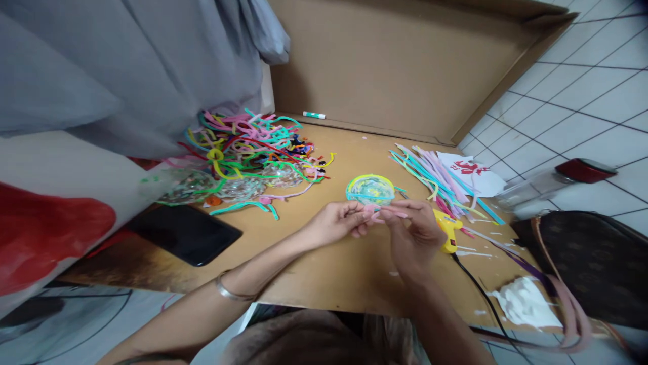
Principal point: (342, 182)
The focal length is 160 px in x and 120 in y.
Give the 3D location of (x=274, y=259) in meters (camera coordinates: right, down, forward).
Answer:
(-0.087, 0.131, 0.203)

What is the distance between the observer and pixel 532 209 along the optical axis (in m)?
0.419

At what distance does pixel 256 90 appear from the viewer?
44.3 centimetres

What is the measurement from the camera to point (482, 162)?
1.965 feet

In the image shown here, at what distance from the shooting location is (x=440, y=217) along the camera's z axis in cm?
36.3

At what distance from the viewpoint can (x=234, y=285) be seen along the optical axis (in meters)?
0.190

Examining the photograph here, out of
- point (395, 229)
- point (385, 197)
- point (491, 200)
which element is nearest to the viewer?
point (395, 229)

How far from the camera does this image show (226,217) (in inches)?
12.63

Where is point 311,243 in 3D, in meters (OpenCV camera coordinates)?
(-0.041, 0.105, 0.205)

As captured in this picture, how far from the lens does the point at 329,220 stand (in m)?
0.216

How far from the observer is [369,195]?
0.312 m

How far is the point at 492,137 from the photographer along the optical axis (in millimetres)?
582

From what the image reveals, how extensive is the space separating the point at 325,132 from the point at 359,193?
1.526 feet

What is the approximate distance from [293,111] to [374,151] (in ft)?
1.398

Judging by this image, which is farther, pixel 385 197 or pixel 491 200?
pixel 491 200

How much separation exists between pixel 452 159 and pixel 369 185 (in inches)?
19.85

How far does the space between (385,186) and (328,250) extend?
18.9 centimetres

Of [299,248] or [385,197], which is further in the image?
[385,197]

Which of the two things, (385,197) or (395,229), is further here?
(385,197)

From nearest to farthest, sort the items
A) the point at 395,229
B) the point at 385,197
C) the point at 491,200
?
the point at 395,229 → the point at 385,197 → the point at 491,200

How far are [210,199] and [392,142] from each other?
62.9 cm

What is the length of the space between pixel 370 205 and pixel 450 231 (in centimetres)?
22.9

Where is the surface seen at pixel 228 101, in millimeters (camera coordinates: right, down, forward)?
(-284, -265, 393)
